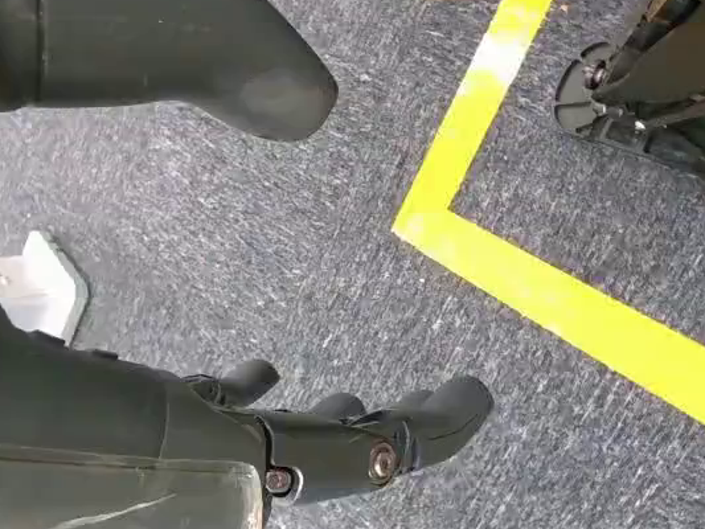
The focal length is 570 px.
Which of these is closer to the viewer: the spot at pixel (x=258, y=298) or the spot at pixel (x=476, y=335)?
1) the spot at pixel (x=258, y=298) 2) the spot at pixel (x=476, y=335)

2

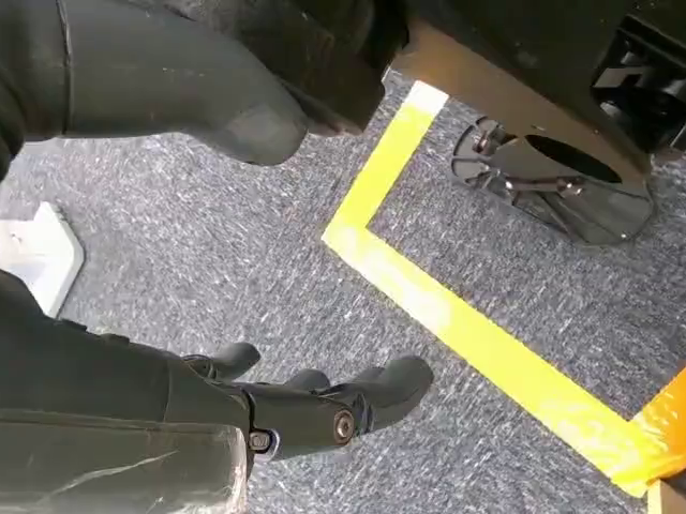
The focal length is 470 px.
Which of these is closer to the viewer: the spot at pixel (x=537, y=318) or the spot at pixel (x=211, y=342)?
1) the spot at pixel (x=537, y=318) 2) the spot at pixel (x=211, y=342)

1

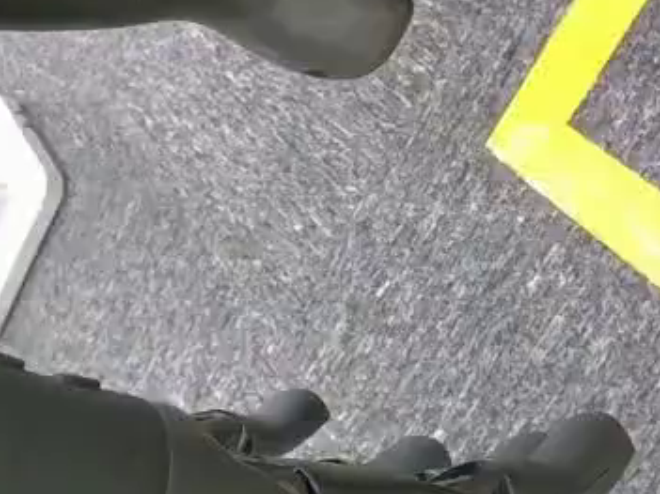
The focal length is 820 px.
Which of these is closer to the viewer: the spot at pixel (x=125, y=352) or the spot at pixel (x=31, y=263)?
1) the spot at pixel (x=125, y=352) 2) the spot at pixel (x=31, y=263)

1

